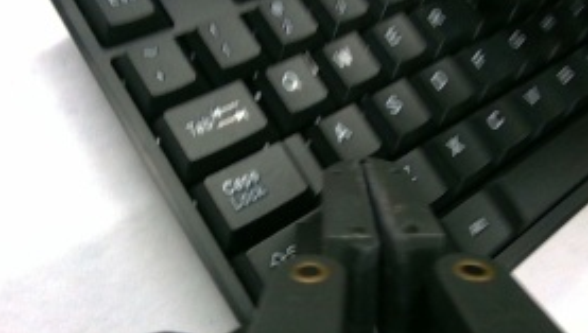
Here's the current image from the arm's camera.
Prompt: How far from the camera would you say the surface at (162,215) is (mm)? Just the number.
Response: 123

Prompt: So how far away from us is the surface at (550,153) in this picture (mm)? Just the number.
Response: 137

Prompt: How much distance lies between the surface at (185,130) and the surface at (410,138), point to point (mm)? Just the number.
Response: 61

Prompt: I want to know how far the surface at (414,115) is from the camera. Report lengths in mm. Just the number.
Response: 128

Prompt: Depth reading at the surface at (185,130) (mm)? Just the number.
Response: 112

Prompt: Could you figure out which of the surface at (429,306) and the surface at (283,30) is farther away?
Response: surface at (283,30)

